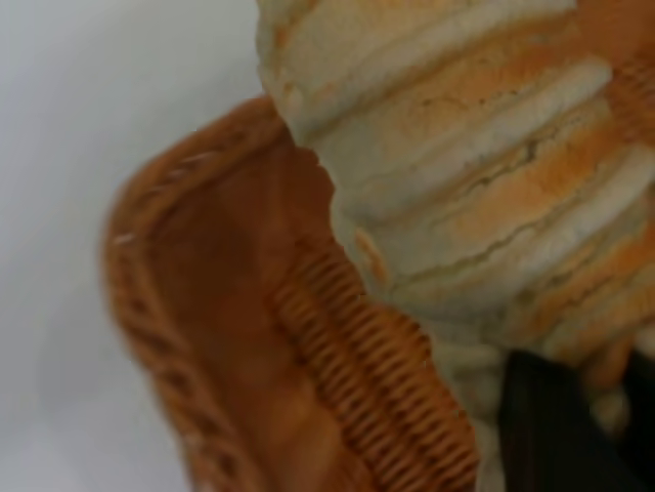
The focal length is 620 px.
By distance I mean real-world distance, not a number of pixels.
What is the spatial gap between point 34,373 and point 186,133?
127 millimetres

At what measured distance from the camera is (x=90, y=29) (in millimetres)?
310

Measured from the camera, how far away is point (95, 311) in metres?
0.283

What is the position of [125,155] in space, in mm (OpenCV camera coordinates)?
(-98, -46, 297)

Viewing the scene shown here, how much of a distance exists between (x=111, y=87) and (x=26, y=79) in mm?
42

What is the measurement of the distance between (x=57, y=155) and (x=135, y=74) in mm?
53

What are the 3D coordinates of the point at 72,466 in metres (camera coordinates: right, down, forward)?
(-0.111, 0.091, 0.269)

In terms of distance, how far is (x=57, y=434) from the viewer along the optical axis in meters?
0.272

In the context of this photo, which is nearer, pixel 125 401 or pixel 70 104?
pixel 125 401

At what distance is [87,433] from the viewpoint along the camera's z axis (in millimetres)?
272

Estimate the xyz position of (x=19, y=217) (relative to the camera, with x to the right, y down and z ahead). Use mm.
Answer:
(-145, -16, 292)

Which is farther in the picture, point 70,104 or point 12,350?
point 70,104

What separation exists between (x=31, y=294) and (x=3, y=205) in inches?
1.76

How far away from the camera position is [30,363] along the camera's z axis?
0.278 metres

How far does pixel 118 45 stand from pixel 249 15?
0.065m

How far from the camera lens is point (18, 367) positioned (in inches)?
10.95

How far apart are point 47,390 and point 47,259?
5.8 centimetres

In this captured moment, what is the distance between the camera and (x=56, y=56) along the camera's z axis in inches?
12.10

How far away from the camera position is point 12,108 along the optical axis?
303 mm

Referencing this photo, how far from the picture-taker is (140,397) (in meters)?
0.275
